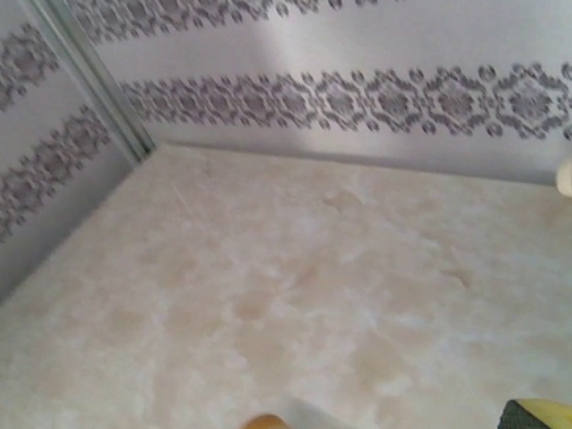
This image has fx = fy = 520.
The camera is separated from the point at (183, 383) by 437mm.
In the real scene, the point at (58, 46) and the point at (432, 71) are separated by 516mm, point to point.
Straight-line distance, the point at (351, 163) to the point at (183, 383): 291mm.
The point at (58, 46) and the point at (351, 163) differ in depth, and the closer of them is the point at (351, 163).
The point at (571, 423) has a depth from the camera of 82mm.
